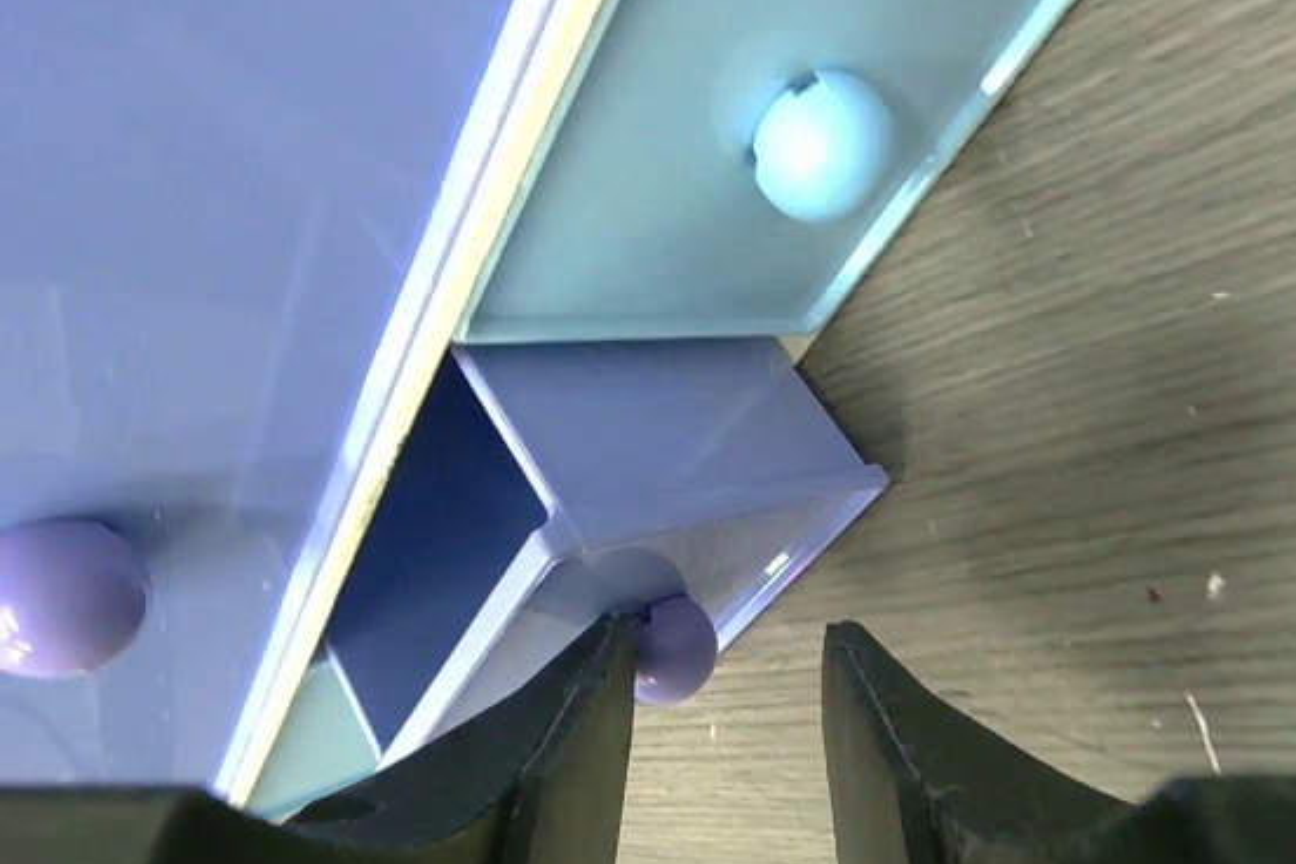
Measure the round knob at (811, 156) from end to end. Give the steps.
Real size ≈ 1.9 cm
Opposite edges: (764, 196), (879, 99)
Apparent size = sqrt((879 - 764)^2 + (196 - 99)^2) = 150 px
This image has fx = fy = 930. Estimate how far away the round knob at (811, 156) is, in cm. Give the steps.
Distance from the camera = focal length * real size / apparent size = 930 * 1.9 / 150 = 11.8 cm
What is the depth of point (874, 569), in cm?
17.4
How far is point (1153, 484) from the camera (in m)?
0.138
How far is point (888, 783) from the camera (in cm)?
8.2
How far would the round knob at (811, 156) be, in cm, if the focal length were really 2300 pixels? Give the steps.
Distance from the camera = focal length * real size / apparent size = 2300 * 1.9 / 150 = 29.1 cm
